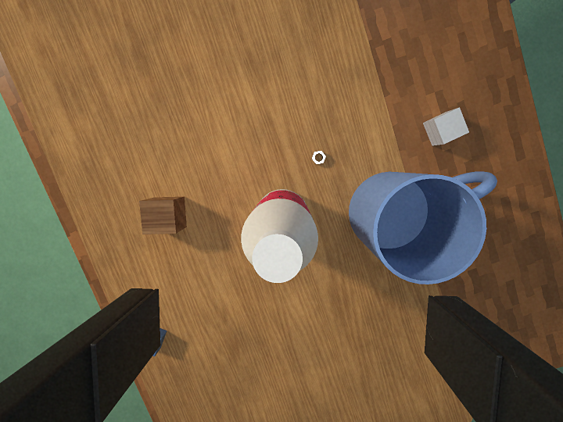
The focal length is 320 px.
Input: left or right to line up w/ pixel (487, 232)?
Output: right
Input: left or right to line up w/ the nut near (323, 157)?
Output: right
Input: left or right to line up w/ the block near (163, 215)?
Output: left
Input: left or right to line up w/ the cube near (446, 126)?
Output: right
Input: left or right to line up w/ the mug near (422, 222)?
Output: right
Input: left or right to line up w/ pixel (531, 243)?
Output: right
